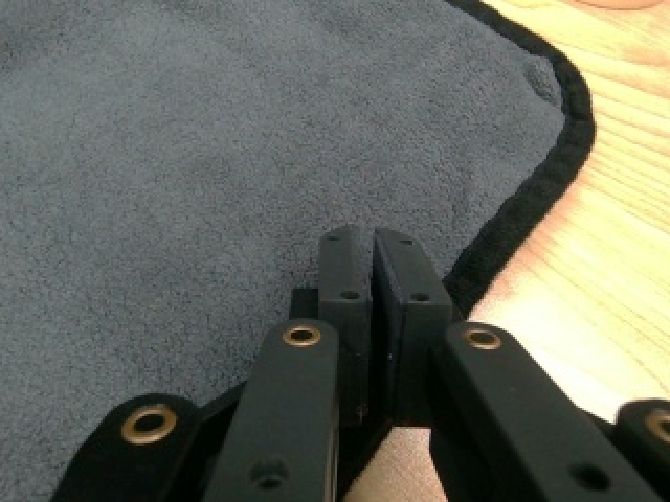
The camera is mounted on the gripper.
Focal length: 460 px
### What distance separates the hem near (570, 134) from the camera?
about 12.5 centimetres

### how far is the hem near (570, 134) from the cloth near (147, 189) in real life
about 11.3 centimetres

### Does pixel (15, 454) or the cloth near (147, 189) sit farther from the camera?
the cloth near (147, 189)

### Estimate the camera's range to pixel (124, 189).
about 11.0 centimetres

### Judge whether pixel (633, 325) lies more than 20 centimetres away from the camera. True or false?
false

